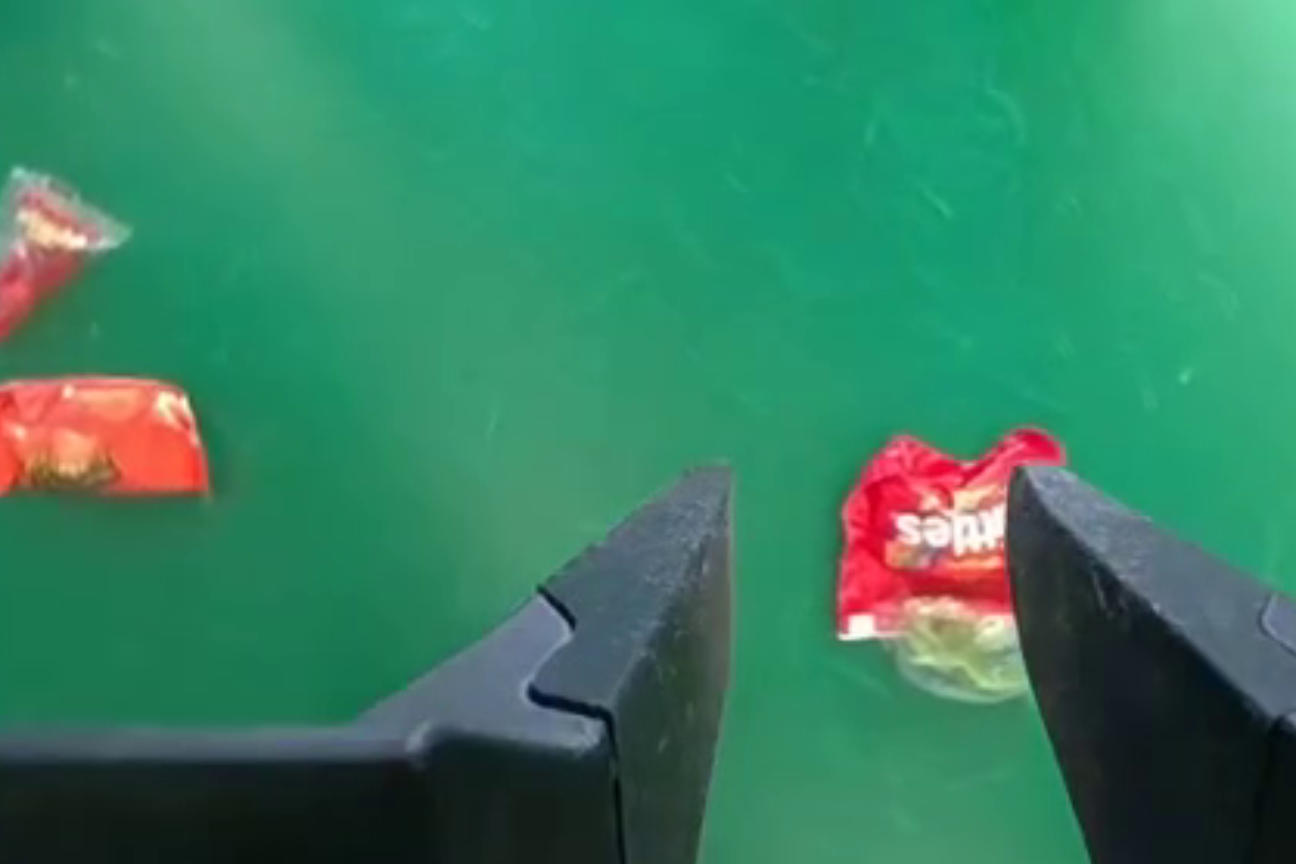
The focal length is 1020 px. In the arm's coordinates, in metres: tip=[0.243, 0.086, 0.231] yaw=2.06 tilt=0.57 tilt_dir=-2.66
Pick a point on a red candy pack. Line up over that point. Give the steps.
Red candy pack: at (924, 505)
Where the gripper would land: (820, 552)
Error right in the picture ~ 0.035 m
Error up in the picture ~ 0.015 m
Picture right, in the arm's axes = (cos(yaw), sin(yaw)) = (cos(2.06), sin(2.06)) = (-0.470, 0.883)
Picture up, in the arm's axes = (-sin(yaw), cos(yaw)) = (-0.883, -0.470)
Move = error right * picture right + error up * picture up = 0.035 * (-0.470, 0.883) + 0.015 * (-0.883, -0.470) = (-0.030, 0.024) m
Goal = tip + move = (0.243, 0.086) + (-0.030, 0.024) = (0.213, 0.110) m
Distance to move = sqrt((-0.030)**2 + 0.024**2) = 0.038 m
Already lined up (within 0.02 m)? 0.038 >= 0.02, so no
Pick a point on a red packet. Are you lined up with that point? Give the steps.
Red packet: at (69, 433)
Where the gripper would land: (820, 552)
Error right in the picture ~ -0.246 m
Error up in the picture ~ 0.034 m
Picture right, in the arm's axes = (cos(yaw), sin(yaw)) = (cos(2.06), sin(2.06)) = (-0.470, 0.883)
Picture up, in the arm's axes = (-sin(yaw), cos(yaw)) = (-0.883, -0.470)
Move = error right * picture right + error up * picture up = -0.246 * (-0.470, 0.883) + 0.034 * (-0.883, -0.470) = (0.086, -0.233) m
Goal = tip + move = (0.243, 0.086) + (0.086, -0.233) = (0.329, -0.147) m
Distance to move = sqrt(0.086**2 + (-0.233)**2) = 0.248 m
Lined up (within 0.02 m)? 0.248 >= 0.02, so no
